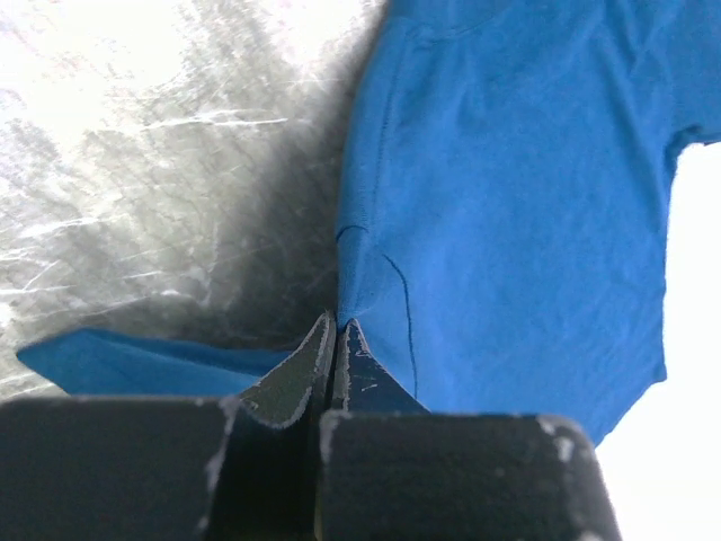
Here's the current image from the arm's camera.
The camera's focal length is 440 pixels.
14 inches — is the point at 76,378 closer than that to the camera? Yes.
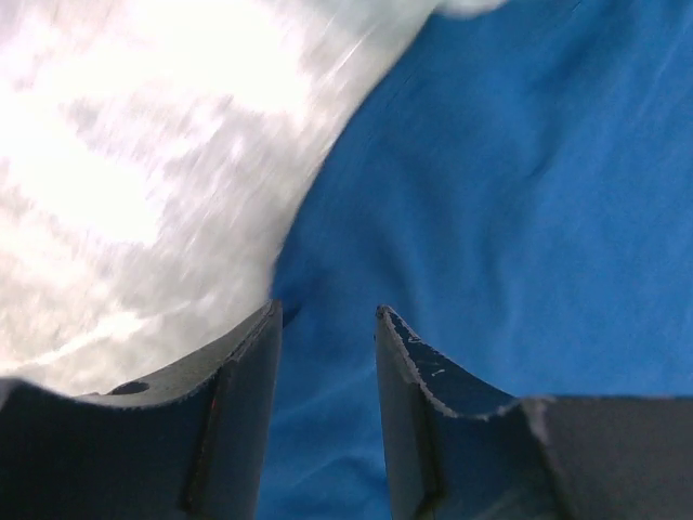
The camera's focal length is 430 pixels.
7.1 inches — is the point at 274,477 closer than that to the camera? No.
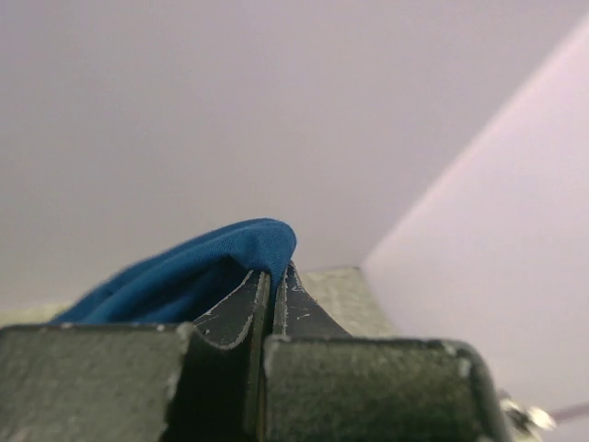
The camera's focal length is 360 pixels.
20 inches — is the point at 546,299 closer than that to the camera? No.
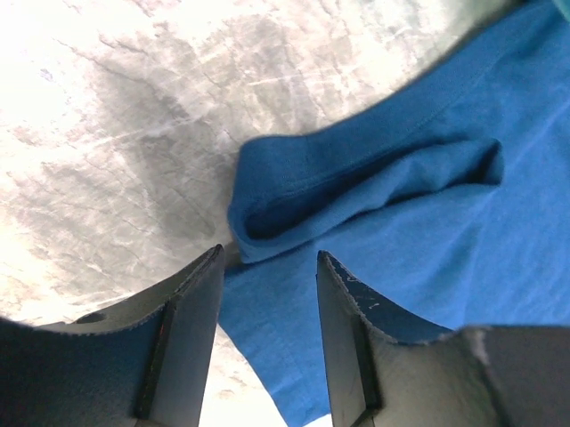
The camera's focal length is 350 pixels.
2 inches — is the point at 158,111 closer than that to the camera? No.
